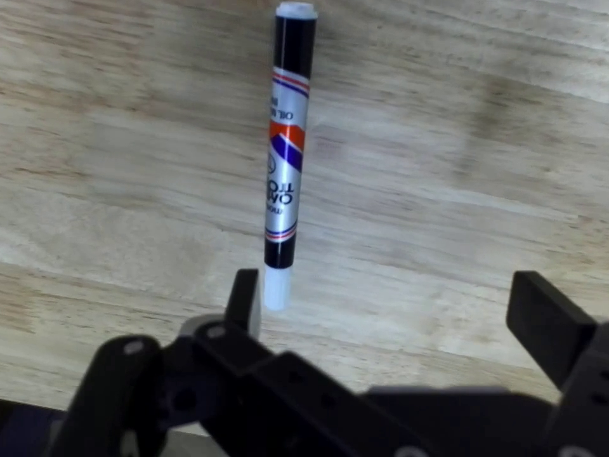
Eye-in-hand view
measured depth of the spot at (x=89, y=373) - 100 millimetres
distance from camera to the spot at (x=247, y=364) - 100 millimetres
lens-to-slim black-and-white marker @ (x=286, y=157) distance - 198 millimetres
